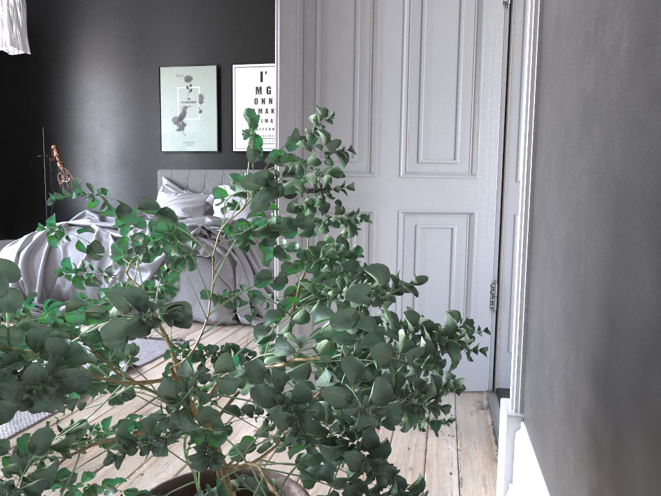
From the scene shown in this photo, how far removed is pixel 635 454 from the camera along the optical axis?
2.33 feet

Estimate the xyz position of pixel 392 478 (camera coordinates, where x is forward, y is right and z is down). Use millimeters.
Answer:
(676, 73, 258)

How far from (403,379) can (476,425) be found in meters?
1.95

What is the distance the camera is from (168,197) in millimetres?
6771

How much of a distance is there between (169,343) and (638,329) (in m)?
0.74

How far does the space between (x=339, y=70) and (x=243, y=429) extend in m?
1.66

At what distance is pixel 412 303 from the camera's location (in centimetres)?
281

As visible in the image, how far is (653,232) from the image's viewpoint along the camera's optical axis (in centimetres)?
67

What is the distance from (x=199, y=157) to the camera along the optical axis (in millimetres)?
7327

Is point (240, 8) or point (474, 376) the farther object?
point (240, 8)

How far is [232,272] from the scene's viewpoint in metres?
4.54

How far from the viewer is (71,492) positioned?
112cm

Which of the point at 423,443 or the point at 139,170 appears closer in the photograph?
the point at 423,443

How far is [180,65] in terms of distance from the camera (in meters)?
7.20

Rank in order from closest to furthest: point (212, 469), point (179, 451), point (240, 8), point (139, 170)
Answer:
point (212, 469), point (179, 451), point (240, 8), point (139, 170)

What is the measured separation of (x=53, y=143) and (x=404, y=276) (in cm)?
661

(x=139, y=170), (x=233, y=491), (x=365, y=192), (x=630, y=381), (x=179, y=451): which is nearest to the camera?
(x=630, y=381)

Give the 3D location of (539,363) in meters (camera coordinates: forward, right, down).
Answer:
(1.41, 0.52, 0.26)

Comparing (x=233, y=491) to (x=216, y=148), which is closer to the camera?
(x=233, y=491)

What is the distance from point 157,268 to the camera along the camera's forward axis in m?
4.47

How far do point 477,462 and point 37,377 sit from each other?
6.11ft

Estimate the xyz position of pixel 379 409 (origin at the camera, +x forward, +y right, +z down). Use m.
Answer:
(0.57, 0.05, 0.15)

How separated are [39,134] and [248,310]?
5.13m
